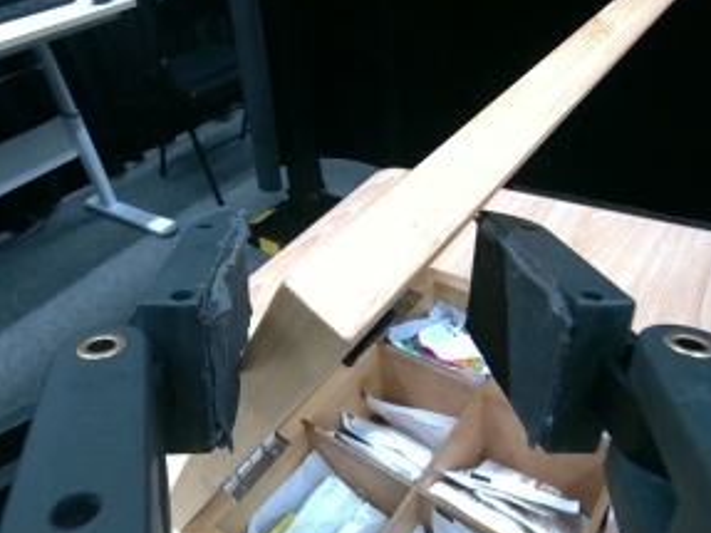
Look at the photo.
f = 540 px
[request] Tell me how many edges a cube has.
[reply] A cube has 12 edges.
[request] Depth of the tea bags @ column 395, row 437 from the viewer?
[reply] 0.31 metres
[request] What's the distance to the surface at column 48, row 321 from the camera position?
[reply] 1.55 metres
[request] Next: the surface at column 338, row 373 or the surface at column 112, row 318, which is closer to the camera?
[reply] the surface at column 338, row 373
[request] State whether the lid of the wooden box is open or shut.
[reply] It is open.
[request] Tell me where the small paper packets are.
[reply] The packets are in the compartments of the wooden box.
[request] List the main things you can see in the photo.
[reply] A wooden box with compartments holding packets, a wooden table, a black gripper, a white-legged desk and a dark chair are in view.
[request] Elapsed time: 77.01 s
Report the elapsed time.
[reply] The elapsed time is 77.01 s.
